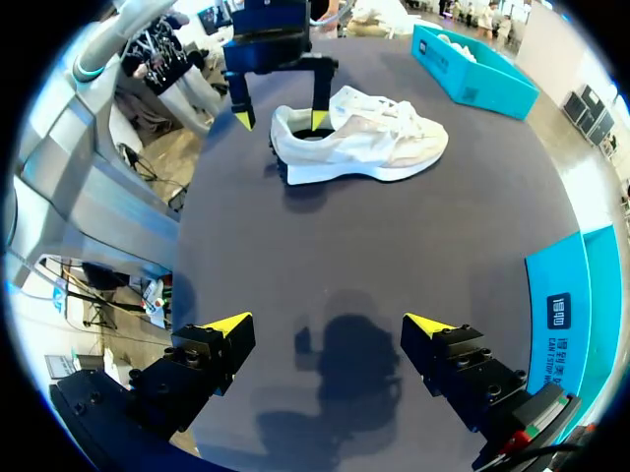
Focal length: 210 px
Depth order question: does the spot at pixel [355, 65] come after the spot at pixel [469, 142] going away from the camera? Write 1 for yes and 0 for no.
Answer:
1
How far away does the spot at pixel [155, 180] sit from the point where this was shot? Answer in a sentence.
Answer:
The spot at pixel [155, 180] sits about 153.0 cm away.
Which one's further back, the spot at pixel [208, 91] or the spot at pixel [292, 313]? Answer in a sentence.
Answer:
The more distant is the spot at pixel [208, 91].
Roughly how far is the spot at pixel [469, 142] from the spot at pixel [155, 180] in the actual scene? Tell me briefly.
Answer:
About 247.3 cm.
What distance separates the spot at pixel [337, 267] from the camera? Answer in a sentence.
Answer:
It's roughly 28.1 cm from the lens.
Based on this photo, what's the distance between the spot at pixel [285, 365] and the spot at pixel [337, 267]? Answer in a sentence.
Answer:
It comes to 15.7 cm.
